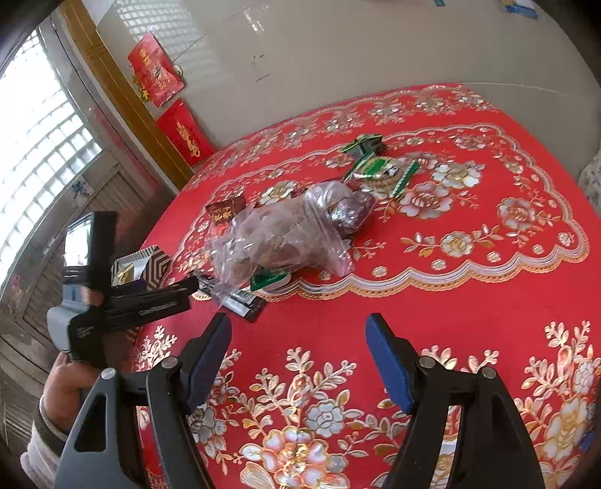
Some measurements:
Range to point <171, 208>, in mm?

551 millimetres

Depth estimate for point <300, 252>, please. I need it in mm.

189 millimetres

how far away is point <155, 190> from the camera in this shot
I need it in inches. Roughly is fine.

29 inches

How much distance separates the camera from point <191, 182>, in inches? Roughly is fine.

24 inches

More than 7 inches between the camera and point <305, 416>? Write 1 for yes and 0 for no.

0

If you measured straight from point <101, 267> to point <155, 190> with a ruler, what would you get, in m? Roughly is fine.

0.76 metres

